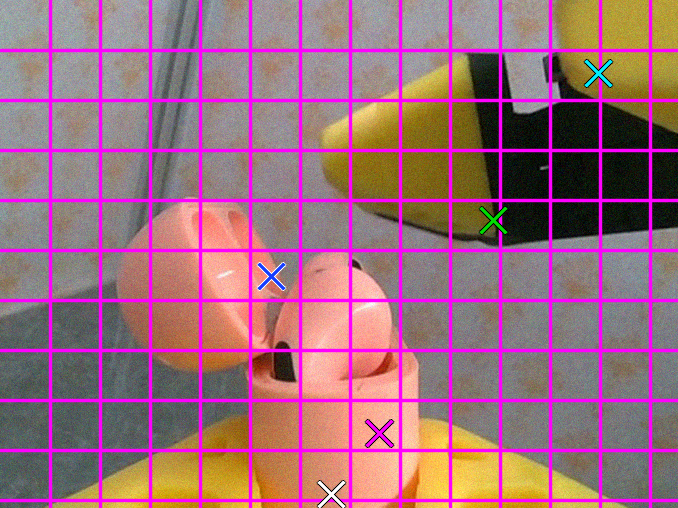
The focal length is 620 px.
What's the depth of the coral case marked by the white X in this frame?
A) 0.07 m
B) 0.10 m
A
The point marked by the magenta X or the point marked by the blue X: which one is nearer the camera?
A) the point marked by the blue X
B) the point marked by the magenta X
B
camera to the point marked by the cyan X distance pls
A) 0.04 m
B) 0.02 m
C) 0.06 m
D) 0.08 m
D
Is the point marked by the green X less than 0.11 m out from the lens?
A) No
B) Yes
A
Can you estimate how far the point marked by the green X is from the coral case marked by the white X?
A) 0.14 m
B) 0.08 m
A
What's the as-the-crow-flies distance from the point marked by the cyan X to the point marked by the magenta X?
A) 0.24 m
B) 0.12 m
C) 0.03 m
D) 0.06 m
D
